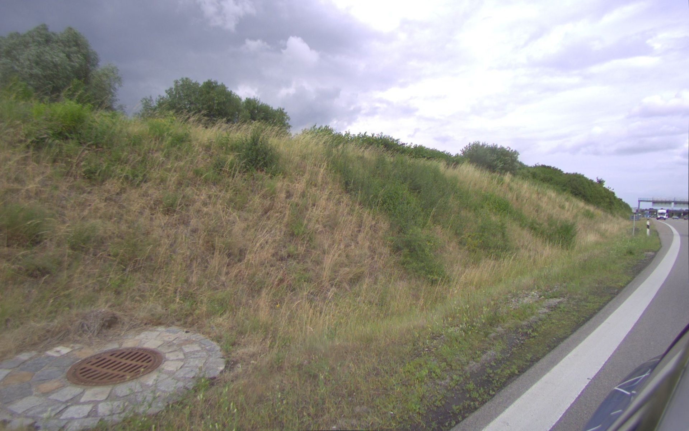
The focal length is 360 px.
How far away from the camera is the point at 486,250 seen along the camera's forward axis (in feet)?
39.3

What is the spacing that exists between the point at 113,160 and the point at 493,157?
49.1 meters

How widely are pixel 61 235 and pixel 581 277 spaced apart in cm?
1012

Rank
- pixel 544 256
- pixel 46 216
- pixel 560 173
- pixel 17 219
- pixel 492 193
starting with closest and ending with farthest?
pixel 17 219
pixel 46 216
pixel 544 256
pixel 492 193
pixel 560 173

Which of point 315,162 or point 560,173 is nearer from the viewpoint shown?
point 315,162

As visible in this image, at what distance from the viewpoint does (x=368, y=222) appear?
389 inches

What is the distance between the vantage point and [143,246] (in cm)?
574

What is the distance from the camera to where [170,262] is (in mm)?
5491

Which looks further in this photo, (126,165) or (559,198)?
(559,198)

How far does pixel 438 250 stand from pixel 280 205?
16.2ft

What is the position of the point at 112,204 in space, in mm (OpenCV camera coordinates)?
(-4028, -119, 6300)

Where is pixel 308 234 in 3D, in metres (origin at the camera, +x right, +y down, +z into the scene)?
(-0.72, 0.51, 8.22)

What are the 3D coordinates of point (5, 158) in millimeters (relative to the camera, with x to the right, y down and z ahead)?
(-5827, -885, 6218)

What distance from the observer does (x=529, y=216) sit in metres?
19.5

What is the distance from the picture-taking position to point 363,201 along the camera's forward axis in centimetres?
1089

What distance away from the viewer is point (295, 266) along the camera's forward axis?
7067 millimetres

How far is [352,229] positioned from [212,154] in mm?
4117

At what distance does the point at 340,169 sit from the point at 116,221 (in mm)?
7501

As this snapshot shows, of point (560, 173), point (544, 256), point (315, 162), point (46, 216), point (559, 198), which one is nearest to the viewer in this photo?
point (46, 216)

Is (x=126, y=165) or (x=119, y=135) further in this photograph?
(x=119, y=135)

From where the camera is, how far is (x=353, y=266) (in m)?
8.00

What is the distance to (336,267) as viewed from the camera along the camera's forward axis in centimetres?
774

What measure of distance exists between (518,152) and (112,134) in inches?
2182
